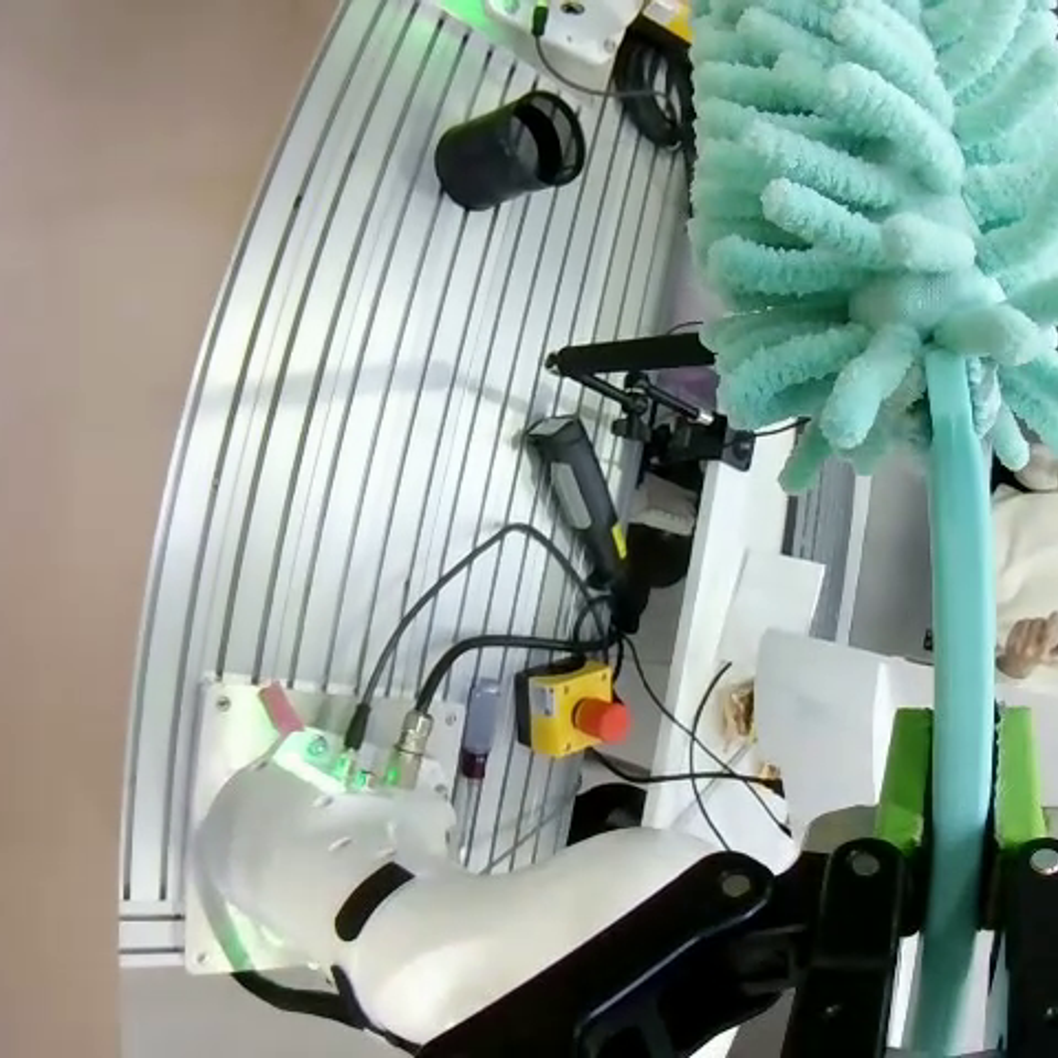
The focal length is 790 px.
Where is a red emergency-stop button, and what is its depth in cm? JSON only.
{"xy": [600, 717], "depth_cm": 68.1}
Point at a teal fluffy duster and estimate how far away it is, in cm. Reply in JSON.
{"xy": [900, 199], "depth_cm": 12.1}
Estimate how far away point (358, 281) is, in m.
0.519
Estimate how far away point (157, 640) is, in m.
0.424
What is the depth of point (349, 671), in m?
0.541
